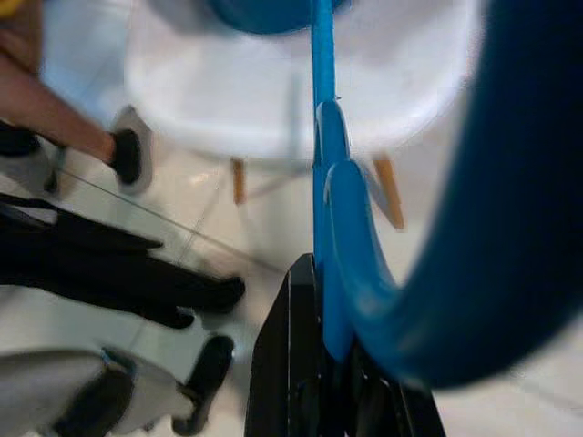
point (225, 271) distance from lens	83.9 cm
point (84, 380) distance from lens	37.3 cm
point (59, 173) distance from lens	102.5 cm
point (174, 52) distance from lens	49.9 cm
